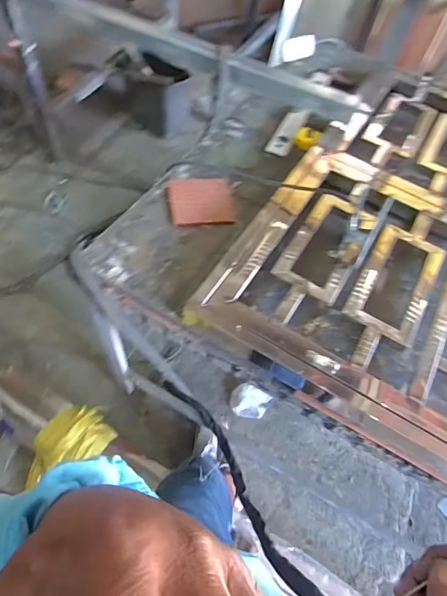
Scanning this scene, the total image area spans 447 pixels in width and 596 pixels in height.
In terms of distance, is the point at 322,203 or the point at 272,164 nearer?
the point at 322,203

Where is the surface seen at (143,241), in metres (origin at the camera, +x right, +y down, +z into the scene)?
(-0.163, -0.116, 0.811)

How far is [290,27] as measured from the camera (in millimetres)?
2079

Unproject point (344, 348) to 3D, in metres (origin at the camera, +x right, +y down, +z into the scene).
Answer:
(0.224, 0.093, 0.733)

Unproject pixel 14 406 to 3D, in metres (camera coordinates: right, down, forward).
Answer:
(-0.592, 0.306, 1.125)

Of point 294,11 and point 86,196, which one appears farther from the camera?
point 294,11

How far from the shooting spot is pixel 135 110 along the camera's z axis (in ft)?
6.081

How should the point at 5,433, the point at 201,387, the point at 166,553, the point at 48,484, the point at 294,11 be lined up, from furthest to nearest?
1. the point at 294,11
2. the point at 201,387
3. the point at 5,433
4. the point at 48,484
5. the point at 166,553

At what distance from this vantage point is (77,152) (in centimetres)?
179.6

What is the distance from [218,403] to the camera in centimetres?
132.8

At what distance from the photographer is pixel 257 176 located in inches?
38.07

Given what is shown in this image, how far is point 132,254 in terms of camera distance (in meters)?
0.792

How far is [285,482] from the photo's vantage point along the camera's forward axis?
4.026 ft

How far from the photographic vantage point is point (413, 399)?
64.5cm

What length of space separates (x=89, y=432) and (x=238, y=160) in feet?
2.751

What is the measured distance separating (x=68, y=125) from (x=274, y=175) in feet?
3.845

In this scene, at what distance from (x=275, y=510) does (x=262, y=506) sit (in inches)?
1.61

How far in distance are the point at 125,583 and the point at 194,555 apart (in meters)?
0.032

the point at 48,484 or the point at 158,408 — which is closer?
the point at 48,484

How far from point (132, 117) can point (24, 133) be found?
0.474 meters

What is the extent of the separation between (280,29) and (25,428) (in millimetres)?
2236

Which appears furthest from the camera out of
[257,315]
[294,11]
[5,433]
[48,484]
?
[294,11]

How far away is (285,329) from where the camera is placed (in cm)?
67.6
